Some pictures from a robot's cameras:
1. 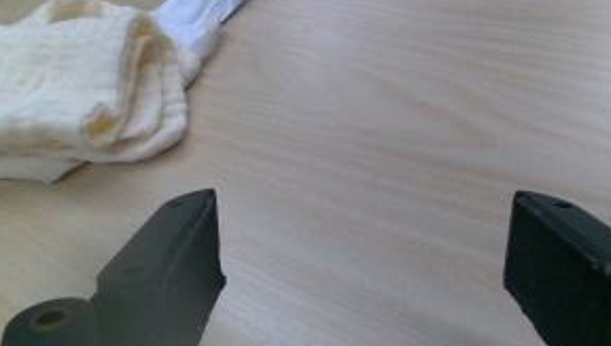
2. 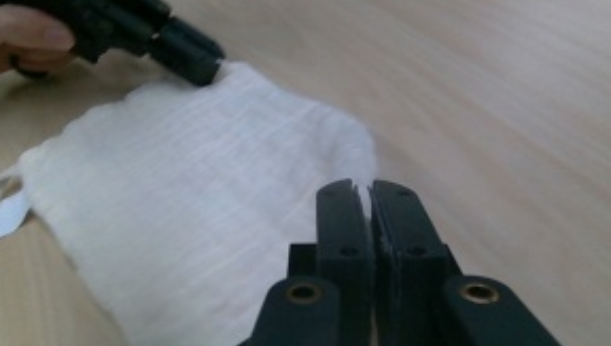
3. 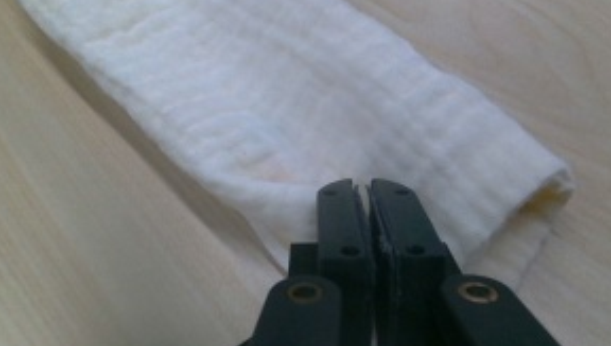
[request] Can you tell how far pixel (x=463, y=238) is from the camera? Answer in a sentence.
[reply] That's 9.3 cm.
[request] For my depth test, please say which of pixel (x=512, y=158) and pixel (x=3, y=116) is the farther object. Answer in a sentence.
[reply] That's pixel (x=3, y=116).
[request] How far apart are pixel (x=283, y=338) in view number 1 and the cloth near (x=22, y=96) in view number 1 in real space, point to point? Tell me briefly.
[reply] About 14.5 cm, straight-line.
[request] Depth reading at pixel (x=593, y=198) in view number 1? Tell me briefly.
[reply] Depth: 15.0 cm.
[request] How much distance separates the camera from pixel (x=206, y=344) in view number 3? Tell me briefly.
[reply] Looks like 11.1 cm.
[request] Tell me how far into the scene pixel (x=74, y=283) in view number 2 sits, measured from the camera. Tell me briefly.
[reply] Depth: 22.3 cm.
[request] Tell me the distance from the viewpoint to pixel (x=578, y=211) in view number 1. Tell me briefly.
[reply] 8.4 cm or so.
